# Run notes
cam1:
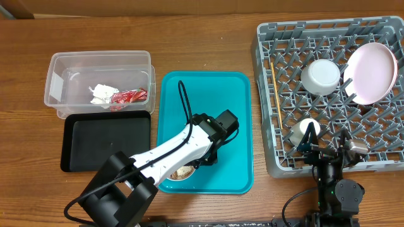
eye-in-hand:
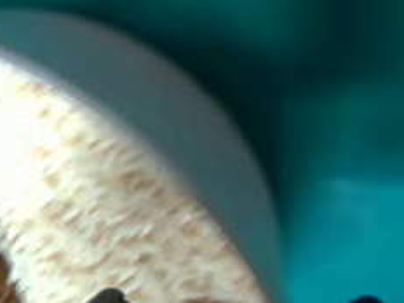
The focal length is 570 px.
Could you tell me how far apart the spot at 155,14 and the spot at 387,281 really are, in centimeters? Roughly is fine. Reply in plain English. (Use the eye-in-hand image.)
Approximately 8 cm.
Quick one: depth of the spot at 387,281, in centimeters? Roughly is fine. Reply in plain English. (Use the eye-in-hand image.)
Roughly 12 cm from the viewpoint.
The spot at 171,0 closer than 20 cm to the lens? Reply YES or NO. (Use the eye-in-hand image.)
YES.
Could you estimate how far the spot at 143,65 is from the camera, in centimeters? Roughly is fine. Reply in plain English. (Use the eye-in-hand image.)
I'd say 10 cm.
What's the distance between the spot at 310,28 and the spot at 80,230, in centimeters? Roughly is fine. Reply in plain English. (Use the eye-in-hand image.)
Around 6 cm.
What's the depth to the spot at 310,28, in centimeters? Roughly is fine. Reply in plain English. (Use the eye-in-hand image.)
The spot at 310,28 sits about 10 cm away.
